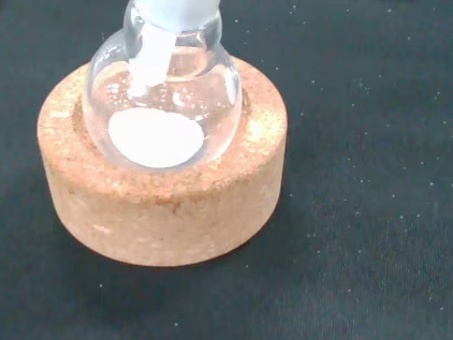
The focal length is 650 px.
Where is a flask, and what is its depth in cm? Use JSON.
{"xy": [162, 99], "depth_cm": 19.5}
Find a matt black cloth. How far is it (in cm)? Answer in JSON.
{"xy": [352, 337], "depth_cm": 18.4}
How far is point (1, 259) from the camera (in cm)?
20.6
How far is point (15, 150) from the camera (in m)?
0.24
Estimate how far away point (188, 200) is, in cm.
18.2
